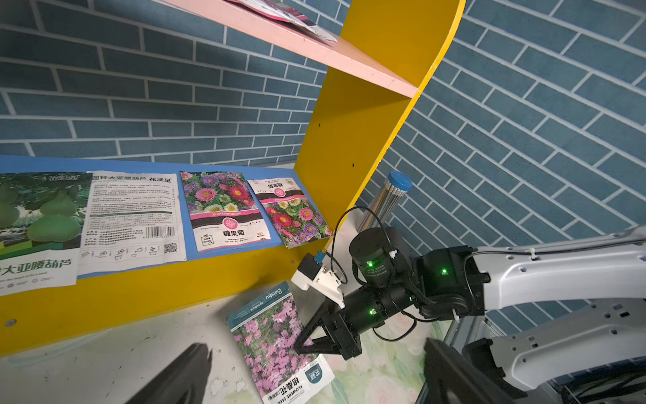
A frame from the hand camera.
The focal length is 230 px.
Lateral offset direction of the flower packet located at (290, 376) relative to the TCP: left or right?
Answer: left
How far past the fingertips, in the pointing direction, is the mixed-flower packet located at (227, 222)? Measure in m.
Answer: 0.264 m
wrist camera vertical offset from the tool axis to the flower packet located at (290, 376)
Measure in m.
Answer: 0.295 m down
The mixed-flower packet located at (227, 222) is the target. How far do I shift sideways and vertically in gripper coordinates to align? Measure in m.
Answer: 0.144 m left, 0.087 m down
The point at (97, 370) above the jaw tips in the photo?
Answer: no
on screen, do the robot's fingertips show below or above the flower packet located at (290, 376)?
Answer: above
